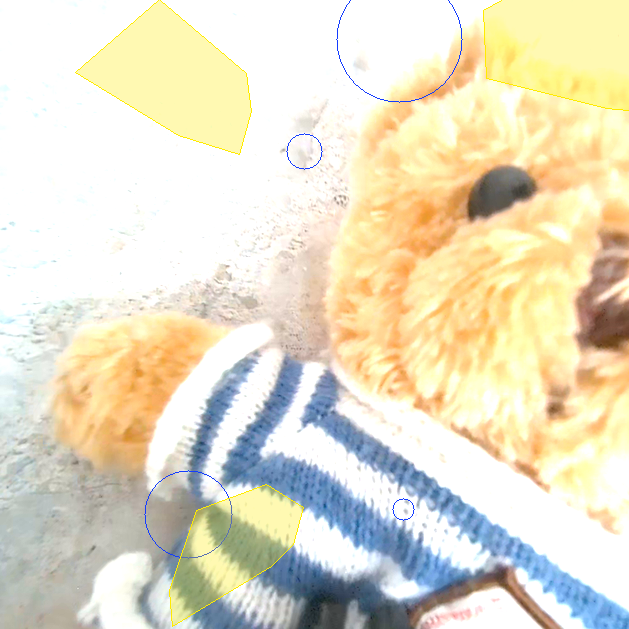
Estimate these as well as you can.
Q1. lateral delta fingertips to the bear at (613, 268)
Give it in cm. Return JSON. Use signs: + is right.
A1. {"right_cm": 4.6}

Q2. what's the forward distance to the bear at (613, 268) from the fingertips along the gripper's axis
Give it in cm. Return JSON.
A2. {"result_cm": 0.9}

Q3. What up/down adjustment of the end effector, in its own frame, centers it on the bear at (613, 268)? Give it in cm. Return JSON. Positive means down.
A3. {"down_cm": -7.1}

